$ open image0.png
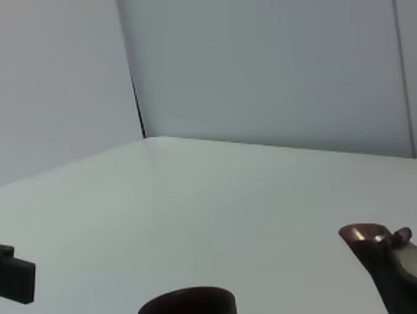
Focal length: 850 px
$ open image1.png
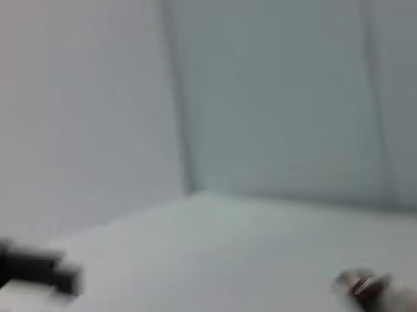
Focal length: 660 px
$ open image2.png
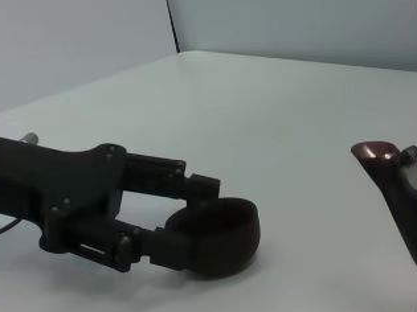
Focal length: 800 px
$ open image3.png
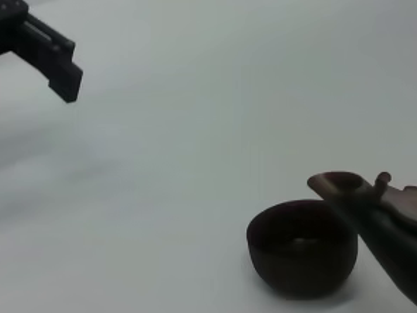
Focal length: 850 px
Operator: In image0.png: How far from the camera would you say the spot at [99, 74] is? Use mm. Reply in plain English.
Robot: Seen from the camera, the spot at [99, 74] lies at a depth of 996 mm.
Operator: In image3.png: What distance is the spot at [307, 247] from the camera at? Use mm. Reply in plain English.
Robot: The spot at [307, 247] lies at roughly 396 mm from the camera.
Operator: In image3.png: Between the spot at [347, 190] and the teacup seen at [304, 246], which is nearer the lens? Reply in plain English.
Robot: Weighing the teacup seen at [304, 246] against the spot at [347, 190] for camera distance, the nearer is the spot at [347, 190].
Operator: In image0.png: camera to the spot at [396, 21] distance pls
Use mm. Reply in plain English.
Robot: The spot at [396, 21] lies at roughly 723 mm from the camera.
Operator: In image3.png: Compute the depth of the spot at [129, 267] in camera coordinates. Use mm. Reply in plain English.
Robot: Relative to the camera, the spot at [129, 267] sits at a depth of 438 mm.
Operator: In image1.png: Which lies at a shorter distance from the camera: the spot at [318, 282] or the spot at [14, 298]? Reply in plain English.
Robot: Comparing how far the spot at [318, 282] and the spot at [14, 298] are from the camera, the nearer is the spot at [318, 282].
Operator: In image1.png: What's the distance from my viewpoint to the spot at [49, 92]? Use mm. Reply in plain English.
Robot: Looking through the camera, the spot at [49, 92] is about 897 mm away.
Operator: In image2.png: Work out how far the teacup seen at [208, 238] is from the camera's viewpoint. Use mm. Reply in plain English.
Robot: The depth of the teacup seen at [208, 238] is 424 mm.
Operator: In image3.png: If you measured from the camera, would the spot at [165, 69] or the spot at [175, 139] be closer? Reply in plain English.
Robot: Of the two, the spot at [165, 69] and the spot at [175, 139], the one nearest the camera is the spot at [175, 139].
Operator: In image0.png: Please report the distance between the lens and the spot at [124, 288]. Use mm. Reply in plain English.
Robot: Relative to the camera, the spot at [124, 288] sits at a depth of 557 mm.
